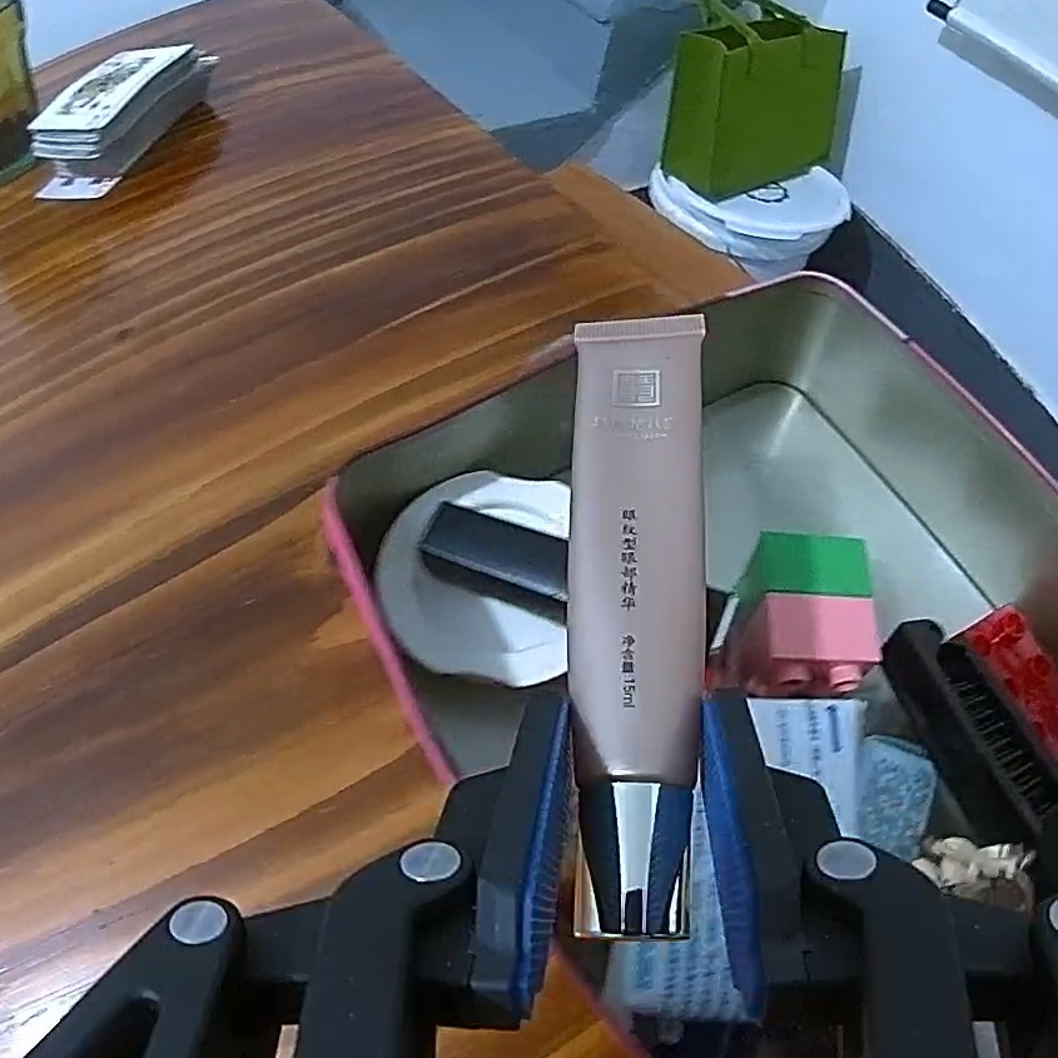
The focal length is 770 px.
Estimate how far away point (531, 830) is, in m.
0.086
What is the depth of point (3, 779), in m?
0.172
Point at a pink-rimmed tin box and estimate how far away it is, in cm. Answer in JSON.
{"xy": [904, 344], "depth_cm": 22.7}
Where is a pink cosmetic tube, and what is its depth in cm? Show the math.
Location: (640, 557)
Edges: (567, 627), (705, 626)
Size in the image = sqrt((705 - 567)**2 + (627 - 626)**2) = 138 px
True size ~ 2.3 cm
Distance = focal length * true size / size in the image = 770 * 2.3 / 138 = 12.8 cm
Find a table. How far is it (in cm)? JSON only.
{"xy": [78, 457], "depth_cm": 23.8}
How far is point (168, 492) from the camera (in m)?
0.235
